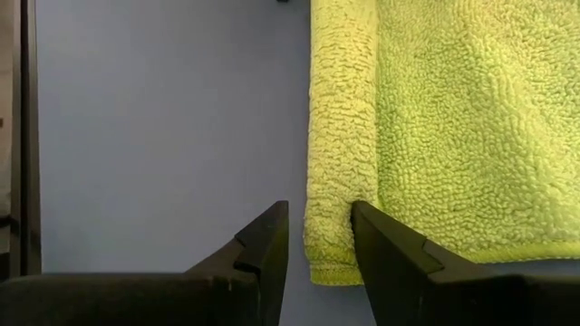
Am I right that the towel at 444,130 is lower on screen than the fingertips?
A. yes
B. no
B. no
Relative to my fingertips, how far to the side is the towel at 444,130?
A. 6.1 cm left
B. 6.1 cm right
B. 6.1 cm right
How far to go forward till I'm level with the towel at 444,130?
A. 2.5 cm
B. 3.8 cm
B. 3.8 cm
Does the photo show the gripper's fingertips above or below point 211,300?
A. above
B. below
A. above
